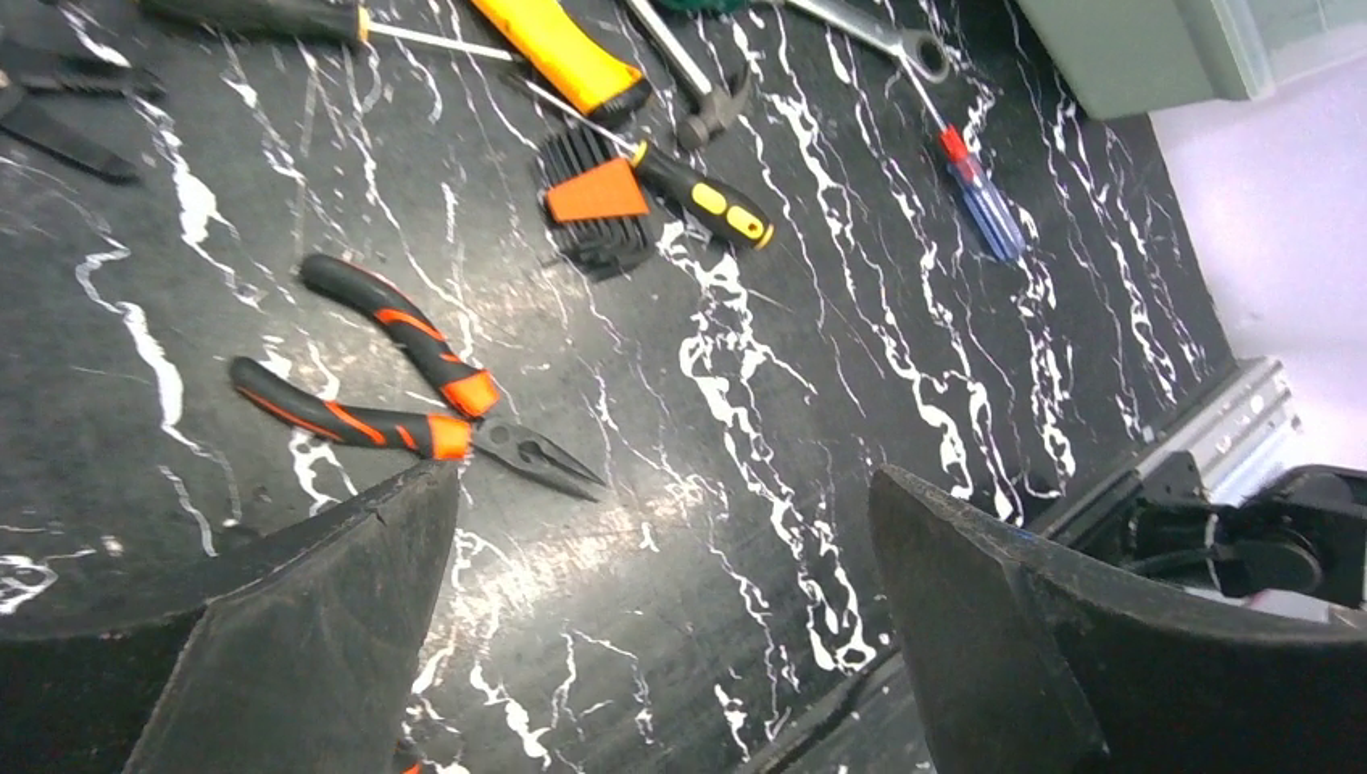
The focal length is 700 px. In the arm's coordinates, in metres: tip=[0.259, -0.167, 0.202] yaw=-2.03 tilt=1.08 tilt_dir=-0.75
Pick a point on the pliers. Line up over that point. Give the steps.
Pliers: pixel (439, 436)
Where the gripper would land: (467, 481)
Error right in the picture ≈ -0.017 m
Error up in the picture ≈ 0.018 m
Picture right, in the arm's axes = (cos(yaw), sin(yaw)) = (cos(-2.03), sin(-2.03)) = (-0.443, -0.896)
Picture up, in the arm's axes = (-sin(yaw), cos(yaw)) = (0.896, -0.443)
Move = error right × picture right + error up × picture up = -0.017 × (-0.443, -0.896) + 0.018 × (0.896, -0.443) = (0.024, 0.007) m
Target = tip + move = (0.259, -0.167) + (0.024, 0.007) = (0.283, -0.160) m
Distance to move = √(0.024² + 0.007²) = 0.025 m
Lined up before the move (within 0.02 m)? 0.025 ≥ 0.02, so no
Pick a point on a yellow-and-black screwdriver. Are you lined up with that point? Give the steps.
Yellow-and-black screwdriver: pixel (719, 205)
Where the gripper would land: (467, 481)
Error right in the picture ≈ 0.117 m
Error up in the picture ≈ 0.144 m
Picture right, in the arm's axes = (cos(yaw), sin(yaw)) = (cos(-2.03), sin(-2.03)) = (-0.443, -0.896)
Picture up, in the arm's axes = (-sin(yaw), cos(yaw)) = (0.896, -0.443)
Move = error right × picture right + error up × picture up = 0.117 × (-0.443, -0.896) + 0.144 × (0.896, -0.443) = (0.077, -0.169) m
Target = tip + move = (0.259, -0.167) + (0.077, -0.169) = (0.336, -0.336) m
Distance to move = √(0.077² + (-0.169)²) = 0.186 m
Lined up (within 0.02 m)? 0.186 ≥ 0.02, so no
